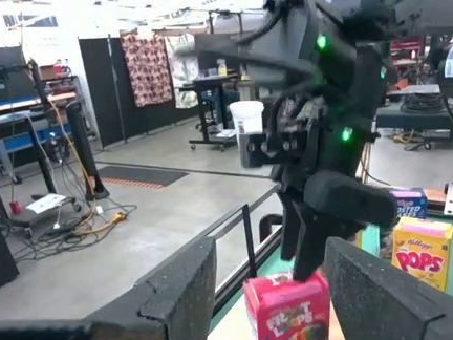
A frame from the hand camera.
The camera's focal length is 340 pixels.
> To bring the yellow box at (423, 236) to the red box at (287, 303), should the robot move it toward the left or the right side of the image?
Left
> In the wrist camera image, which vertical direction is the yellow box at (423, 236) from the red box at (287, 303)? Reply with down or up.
Up
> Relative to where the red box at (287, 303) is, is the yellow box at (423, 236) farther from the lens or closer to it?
Farther
